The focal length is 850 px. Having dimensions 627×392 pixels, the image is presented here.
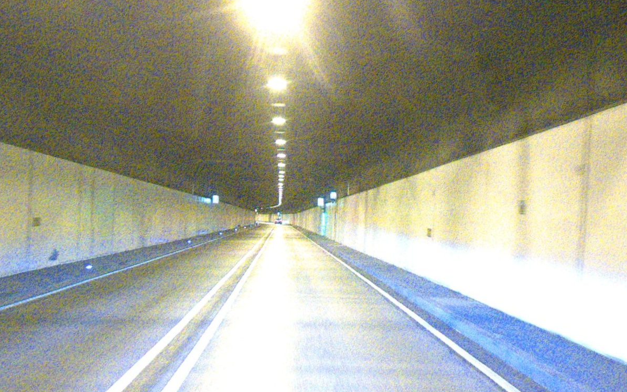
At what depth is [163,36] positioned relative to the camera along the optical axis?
55.1ft

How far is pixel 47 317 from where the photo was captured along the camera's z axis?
12.9 meters

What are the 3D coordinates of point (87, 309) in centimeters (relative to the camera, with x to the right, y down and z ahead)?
(-375, 180, 1400)

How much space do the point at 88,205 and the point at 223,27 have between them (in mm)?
11424

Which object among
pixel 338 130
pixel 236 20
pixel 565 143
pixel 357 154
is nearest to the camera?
pixel 565 143

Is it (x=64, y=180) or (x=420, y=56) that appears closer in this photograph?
(x=420, y=56)

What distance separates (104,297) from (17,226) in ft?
12.6

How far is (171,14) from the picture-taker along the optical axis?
15030mm

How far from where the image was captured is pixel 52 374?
812cm

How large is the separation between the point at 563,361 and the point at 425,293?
773 cm

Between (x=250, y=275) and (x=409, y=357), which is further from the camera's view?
(x=250, y=275)

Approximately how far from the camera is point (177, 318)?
1301cm

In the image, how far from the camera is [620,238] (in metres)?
9.10

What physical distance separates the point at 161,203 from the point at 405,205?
18245 millimetres

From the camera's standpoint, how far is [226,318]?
13.0m

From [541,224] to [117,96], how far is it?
16.5 meters

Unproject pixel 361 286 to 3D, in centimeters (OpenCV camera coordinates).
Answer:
(109, 196, 1909)

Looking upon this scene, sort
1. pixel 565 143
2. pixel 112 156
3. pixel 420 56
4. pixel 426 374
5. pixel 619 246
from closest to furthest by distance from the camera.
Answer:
1. pixel 426 374
2. pixel 619 246
3. pixel 565 143
4. pixel 420 56
5. pixel 112 156

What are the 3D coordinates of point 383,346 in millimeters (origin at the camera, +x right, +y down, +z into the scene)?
(865, 1773, 10393)

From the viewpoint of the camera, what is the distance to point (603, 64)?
995 centimetres

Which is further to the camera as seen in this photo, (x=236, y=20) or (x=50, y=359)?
(x=236, y=20)

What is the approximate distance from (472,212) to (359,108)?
37.5 feet

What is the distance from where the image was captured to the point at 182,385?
776cm
